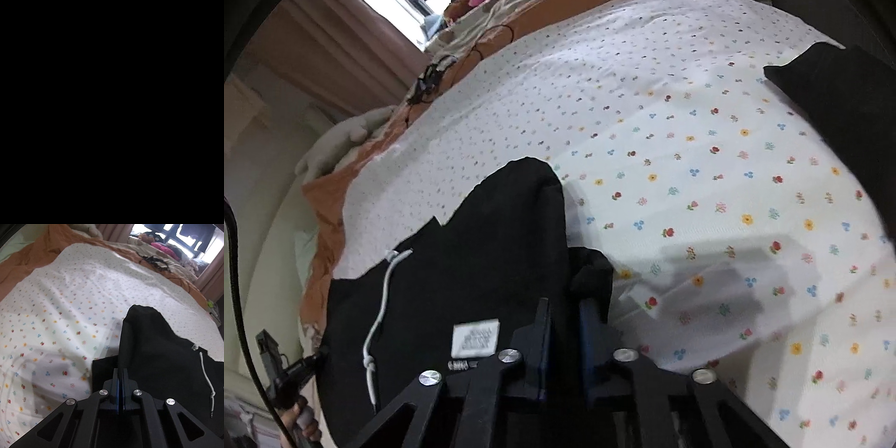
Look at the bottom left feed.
Depth of the surface at (x=136, y=289) from the viewer, in m?
about 0.375m
Depth of the black hoodie located at (x=161, y=355) from the viewer, in m?
about 0.174m
Depth of the surface at (x=161, y=279) from the viewer, in m?
about 0.499m
Depth of the surface at (x=144, y=277) from the viewer, in m?
about 0.456m
Depth of the surface at (x=93, y=254) from the viewer, in m?
about 0.418m
Depth of the surface at (x=69, y=395) from the viewer, in m?
about 0.120m
Could you tell me how far apart the surface at (x=81, y=407) and the black hoodie located at (x=161, y=355) really are, in m?
about 0.160m
Okay, how far behind the surface at (x=81, y=407) does the surface at (x=117, y=330) sit, in m?
about 0.164m
